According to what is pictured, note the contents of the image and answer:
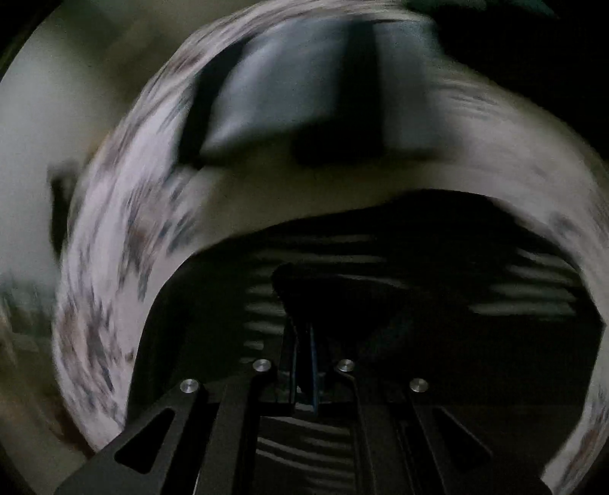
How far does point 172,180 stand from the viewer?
204mm

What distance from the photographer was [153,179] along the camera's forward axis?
0.708ft

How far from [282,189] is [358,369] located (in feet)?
0.421

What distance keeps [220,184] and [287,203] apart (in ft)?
0.218

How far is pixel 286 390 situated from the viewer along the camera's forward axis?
0.072 metres

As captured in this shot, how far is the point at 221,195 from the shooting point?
0.180 metres

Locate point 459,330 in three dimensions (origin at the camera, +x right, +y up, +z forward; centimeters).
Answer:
(8.4, -3.7, 9.9)

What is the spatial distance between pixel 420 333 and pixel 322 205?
0.099 m

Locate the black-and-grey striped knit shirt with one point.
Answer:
[343, 263]

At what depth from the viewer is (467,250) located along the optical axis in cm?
10.9

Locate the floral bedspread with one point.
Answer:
(126,236)

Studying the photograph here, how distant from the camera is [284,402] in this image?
2.66 inches

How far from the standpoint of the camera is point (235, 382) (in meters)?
0.070

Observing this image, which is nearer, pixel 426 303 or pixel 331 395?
pixel 331 395

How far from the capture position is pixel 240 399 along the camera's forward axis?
0.061 m

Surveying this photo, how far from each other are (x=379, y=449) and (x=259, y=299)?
11.2cm

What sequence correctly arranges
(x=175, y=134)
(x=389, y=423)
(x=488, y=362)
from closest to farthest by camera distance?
(x=389, y=423) → (x=488, y=362) → (x=175, y=134)

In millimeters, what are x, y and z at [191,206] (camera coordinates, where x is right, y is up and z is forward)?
(-95, 47, 188)

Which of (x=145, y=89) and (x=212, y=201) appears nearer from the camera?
(x=212, y=201)
